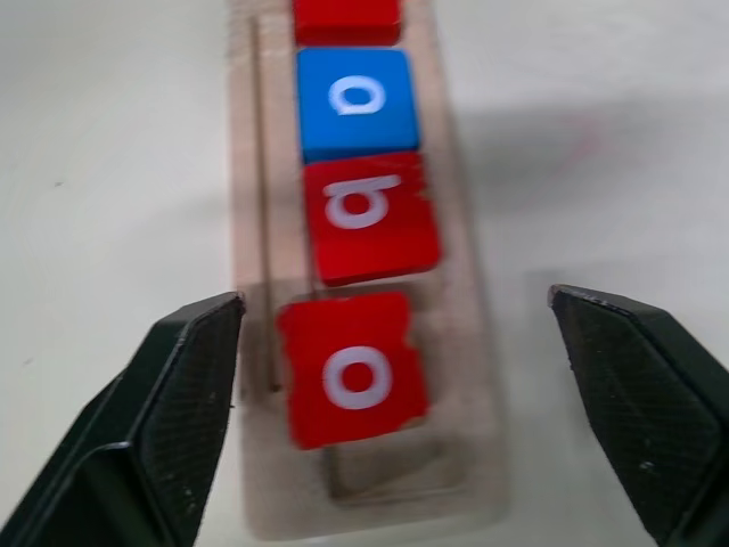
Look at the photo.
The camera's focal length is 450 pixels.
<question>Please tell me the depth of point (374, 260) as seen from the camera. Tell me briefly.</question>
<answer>The range from the camera to point (374, 260) is 11.1 cm.</answer>
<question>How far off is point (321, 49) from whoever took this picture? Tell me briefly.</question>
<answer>Seen from the camera, point (321, 49) lies at a depth of 12.9 cm.</answer>
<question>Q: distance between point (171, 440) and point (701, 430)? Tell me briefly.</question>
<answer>As the crow flies, point (171, 440) to point (701, 430) is 7.5 cm.</answer>
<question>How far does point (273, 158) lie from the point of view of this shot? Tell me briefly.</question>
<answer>Relative to the camera, point (273, 158) sits at a depth of 13.0 cm.</answer>
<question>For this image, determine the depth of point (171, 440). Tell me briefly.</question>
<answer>From the viewpoint of this photo, point (171, 440) is 6.5 cm away.</answer>
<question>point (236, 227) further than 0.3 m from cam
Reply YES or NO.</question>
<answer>NO</answer>
